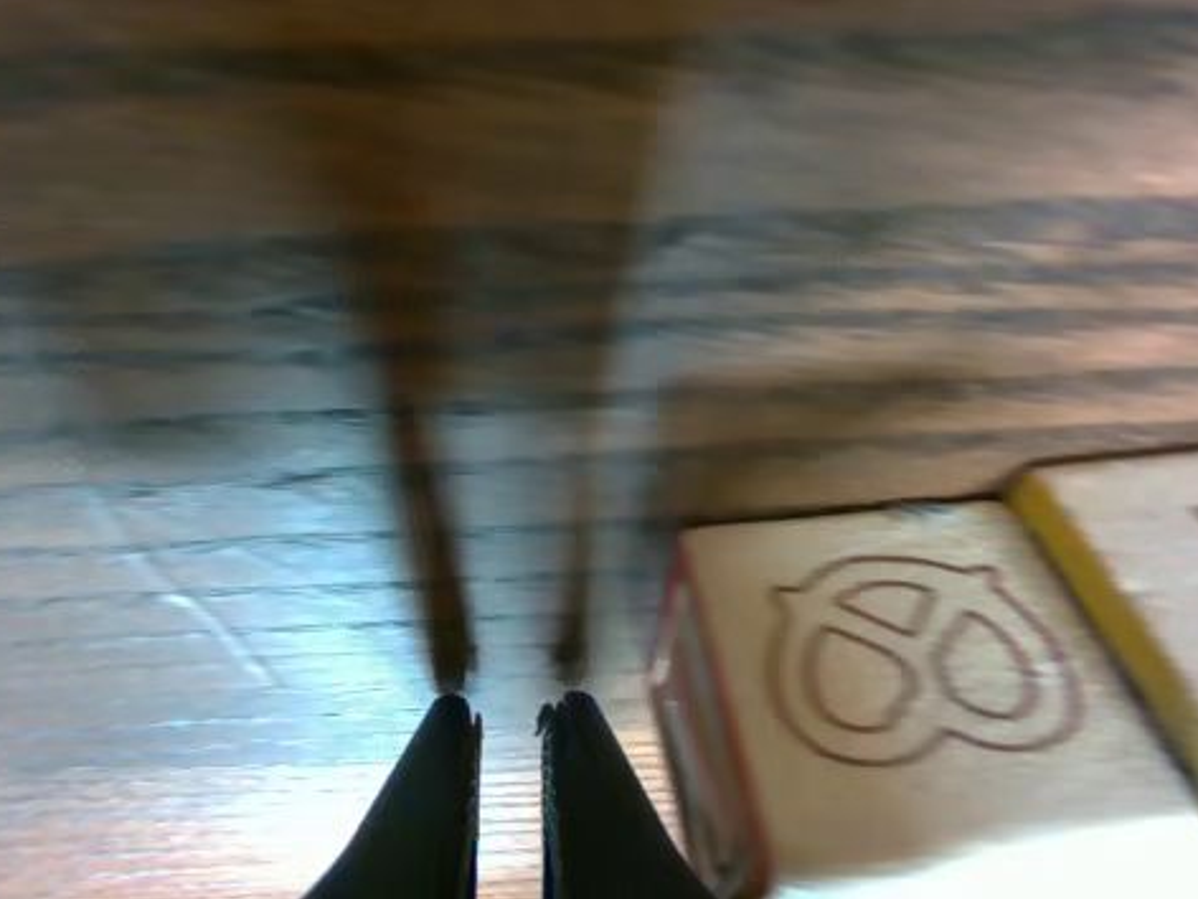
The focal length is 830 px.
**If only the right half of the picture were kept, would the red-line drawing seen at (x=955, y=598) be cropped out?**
no

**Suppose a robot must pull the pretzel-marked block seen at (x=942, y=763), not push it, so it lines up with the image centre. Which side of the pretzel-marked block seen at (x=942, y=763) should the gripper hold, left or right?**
left

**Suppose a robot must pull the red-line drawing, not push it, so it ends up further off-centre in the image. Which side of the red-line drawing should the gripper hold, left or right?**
right

